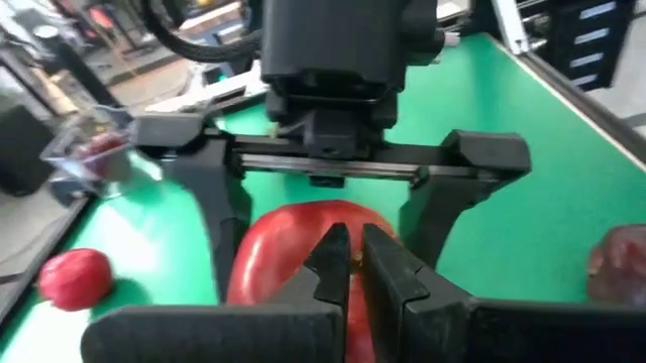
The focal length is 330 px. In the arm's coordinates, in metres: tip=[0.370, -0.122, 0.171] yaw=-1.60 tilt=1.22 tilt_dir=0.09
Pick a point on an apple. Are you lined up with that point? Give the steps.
Apple: pixel (294, 253)
Where the gripper would land if it went straight down: below the image
Gap right in the image: about -0.026 m
Gap up in the image: about 0.008 m
Image right, in the arm's axes = (cos(yaw), sin(yaw)) = (cos(-1.60), sin(-1.60)) = (-0.029, -1.000)
Image up, in the arm's axes = (-sin(yaw), cos(yaw)) = (1.000, -0.029)
Move = gap right * image right + gap up * image up = -0.026 * (-0.029, -1.000) + 0.008 * (1.000, -0.029) = (0.009, 0.026) m
New position = tip + move = (0.370, -0.122) + (0.009, 0.026) = (0.379, -0.096) m
Length of the move = sqrt(0.009^2 + 0.026^2) = 0.028 m
Lined up (within 0.02 m)? 0.028 >= 0.02, so no
